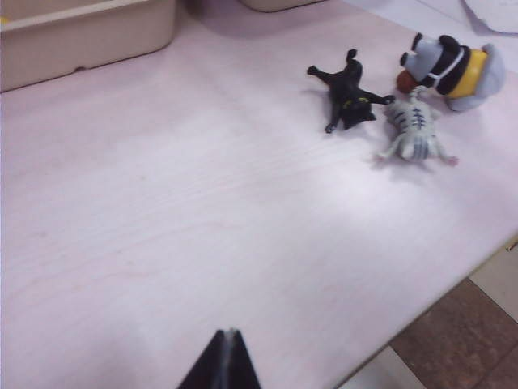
How far does the hand have to reach forward to get level with the zebra doll, in centimeters? Round it. Return JSON.

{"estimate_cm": 13}

How far do I need to slide sideways to line up with the zebra doll, in centimeters? Round it. Return JSON. Positive means right.

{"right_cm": 9}

